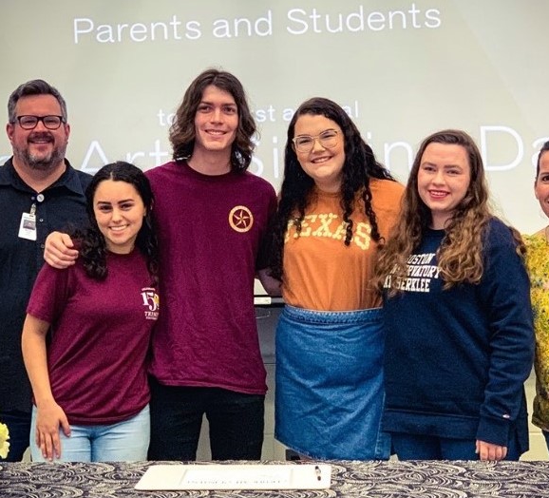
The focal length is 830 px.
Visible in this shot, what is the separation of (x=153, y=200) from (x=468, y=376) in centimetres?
99

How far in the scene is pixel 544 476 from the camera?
1640 mm

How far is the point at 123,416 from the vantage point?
7.15 feet

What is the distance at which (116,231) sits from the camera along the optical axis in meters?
2.21

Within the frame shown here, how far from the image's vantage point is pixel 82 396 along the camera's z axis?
215 cm

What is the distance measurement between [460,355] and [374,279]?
0.31m

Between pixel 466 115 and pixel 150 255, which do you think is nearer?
pixel 150 255

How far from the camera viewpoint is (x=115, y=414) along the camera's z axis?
217 centimetres

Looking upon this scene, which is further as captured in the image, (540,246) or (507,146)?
(507,146)

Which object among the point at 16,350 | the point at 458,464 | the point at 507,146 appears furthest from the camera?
the point at 507,146

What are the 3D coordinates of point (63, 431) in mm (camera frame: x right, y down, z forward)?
(-545, 472, 2145)

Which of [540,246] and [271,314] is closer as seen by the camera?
[540,246]

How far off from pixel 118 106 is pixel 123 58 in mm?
189

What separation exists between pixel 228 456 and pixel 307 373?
0.34 m

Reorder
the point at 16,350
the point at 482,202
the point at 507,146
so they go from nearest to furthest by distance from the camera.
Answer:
the point at 482,202 < the point at 16,350 < the point at 507,146

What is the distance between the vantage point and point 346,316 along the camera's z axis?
227cm

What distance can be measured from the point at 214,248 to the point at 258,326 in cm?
106

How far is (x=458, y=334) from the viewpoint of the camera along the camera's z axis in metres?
2.07

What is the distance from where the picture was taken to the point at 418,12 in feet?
10.5

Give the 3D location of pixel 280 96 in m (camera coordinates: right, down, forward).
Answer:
(0.02, -0.59, 3.24)

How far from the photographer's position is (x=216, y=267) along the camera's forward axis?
236 centimetres

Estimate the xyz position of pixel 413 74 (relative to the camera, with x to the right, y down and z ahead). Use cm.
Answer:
(53, -67, 319)

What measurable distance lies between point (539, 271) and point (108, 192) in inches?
45.8
